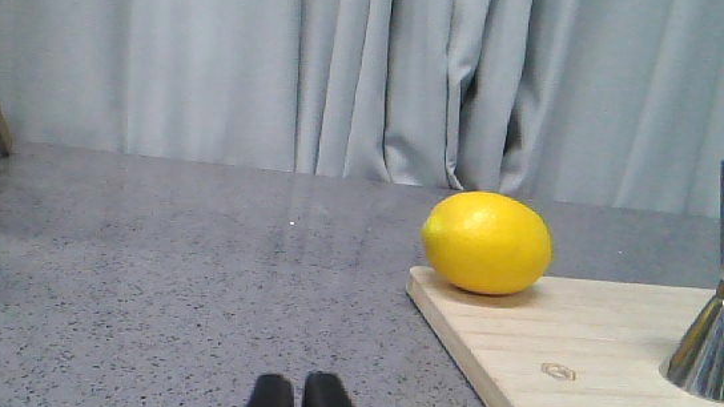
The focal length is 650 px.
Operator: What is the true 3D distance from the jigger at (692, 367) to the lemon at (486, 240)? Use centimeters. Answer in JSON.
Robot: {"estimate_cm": 12.2}
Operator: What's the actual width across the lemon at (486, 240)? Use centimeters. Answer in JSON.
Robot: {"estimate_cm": 7.8}
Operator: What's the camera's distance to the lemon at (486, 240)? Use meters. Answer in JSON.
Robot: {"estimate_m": 0.388}
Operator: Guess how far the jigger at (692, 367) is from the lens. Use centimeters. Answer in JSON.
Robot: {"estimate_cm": 33.7}
